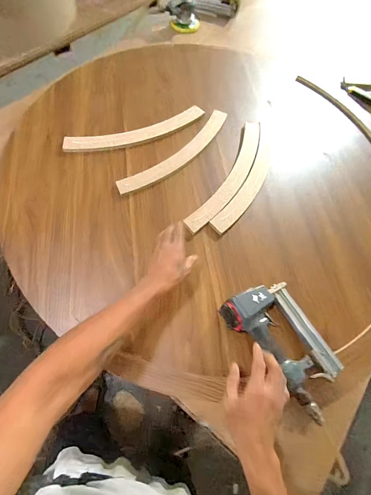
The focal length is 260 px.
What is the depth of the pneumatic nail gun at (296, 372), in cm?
55.0
